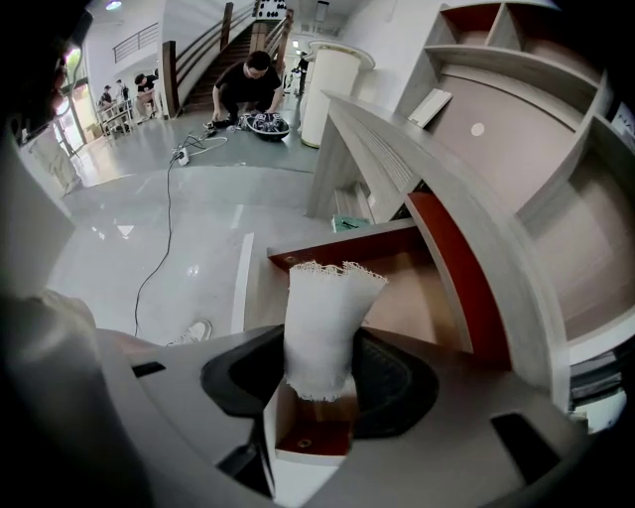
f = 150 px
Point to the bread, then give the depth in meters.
I don't see the bread anywhere in the frame.
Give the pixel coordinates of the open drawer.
<407, 289>
